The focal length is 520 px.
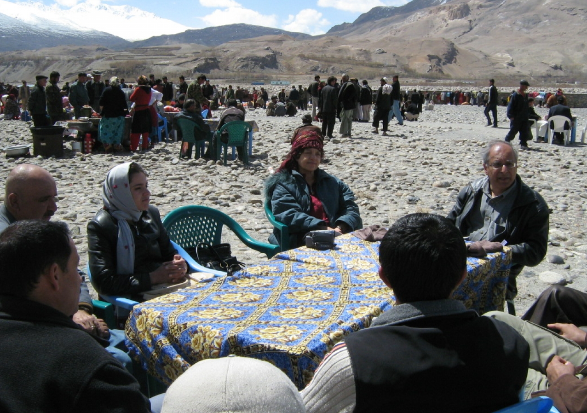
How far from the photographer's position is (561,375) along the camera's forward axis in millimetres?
2218

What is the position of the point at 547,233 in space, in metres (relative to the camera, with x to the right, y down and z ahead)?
(1.74, 0.18, 3.53)

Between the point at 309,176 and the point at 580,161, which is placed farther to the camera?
the point at 580,161

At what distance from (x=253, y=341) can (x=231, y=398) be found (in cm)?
82

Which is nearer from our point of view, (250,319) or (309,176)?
(250,319)

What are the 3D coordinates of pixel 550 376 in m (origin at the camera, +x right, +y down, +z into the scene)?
(1.15, 0.76, 2.31)

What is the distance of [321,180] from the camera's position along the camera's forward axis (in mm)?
4465

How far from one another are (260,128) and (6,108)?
10855 millimetres

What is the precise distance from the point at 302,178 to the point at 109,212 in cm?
174

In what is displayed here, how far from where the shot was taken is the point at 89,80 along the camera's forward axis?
17.7 m

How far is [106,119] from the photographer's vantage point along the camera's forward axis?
37.9 feet

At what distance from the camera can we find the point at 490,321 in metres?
1.73

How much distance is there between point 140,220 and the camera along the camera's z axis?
11.0 ft

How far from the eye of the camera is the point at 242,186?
8500mm

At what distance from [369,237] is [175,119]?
808 cm

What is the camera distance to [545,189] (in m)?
8.34

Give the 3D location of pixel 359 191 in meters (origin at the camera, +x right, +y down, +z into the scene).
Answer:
(1.01, -0.23, 7.91)

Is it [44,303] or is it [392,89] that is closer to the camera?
[44,303]

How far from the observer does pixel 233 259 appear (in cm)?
342

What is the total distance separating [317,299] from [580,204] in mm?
6341

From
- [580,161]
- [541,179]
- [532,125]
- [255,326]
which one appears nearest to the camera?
[255,326]

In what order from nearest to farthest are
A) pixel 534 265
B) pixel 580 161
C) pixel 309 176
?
pixel 534 265
pixel 309 176
pixel 580 161

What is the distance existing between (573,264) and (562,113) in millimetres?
10321
